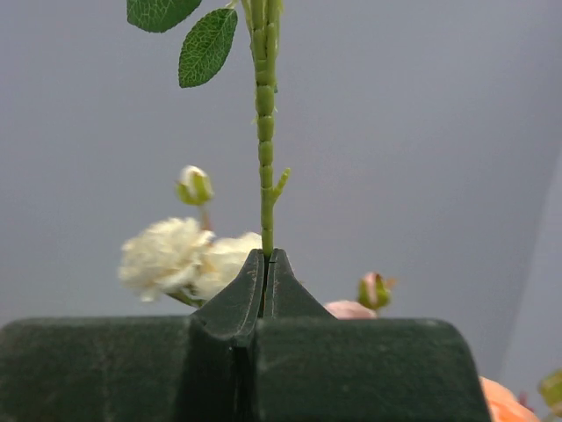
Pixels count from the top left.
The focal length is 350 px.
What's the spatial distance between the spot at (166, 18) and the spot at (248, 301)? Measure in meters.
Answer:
0.111
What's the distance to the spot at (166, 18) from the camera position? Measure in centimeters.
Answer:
13.1
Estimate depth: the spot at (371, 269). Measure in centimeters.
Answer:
59.8
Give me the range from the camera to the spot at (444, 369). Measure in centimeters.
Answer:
3.1
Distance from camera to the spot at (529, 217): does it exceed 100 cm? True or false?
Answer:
False
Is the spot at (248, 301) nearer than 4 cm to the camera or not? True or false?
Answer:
False
